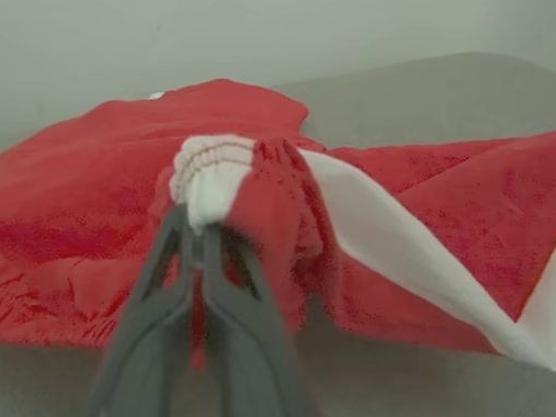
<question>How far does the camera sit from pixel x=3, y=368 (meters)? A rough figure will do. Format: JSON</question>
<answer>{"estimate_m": 0.16}</answer>
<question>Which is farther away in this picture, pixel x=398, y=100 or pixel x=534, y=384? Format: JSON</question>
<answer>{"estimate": "pixel x=398, y=100"}</answer>
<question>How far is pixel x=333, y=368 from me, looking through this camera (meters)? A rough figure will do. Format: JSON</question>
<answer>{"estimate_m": 0.20}</answer>
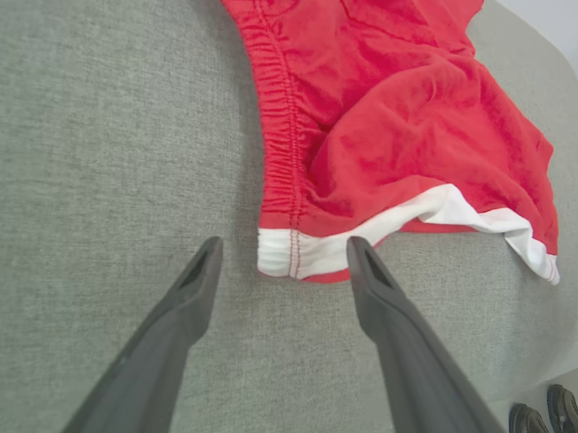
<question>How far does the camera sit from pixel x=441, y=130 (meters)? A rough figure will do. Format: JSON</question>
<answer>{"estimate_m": 0.20}</answer>
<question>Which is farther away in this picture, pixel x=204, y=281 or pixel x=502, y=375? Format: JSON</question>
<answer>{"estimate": "pixel x=502, y=375"}</answer>
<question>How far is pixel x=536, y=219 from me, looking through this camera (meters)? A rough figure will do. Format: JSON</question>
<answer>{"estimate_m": 0.23}</answer>
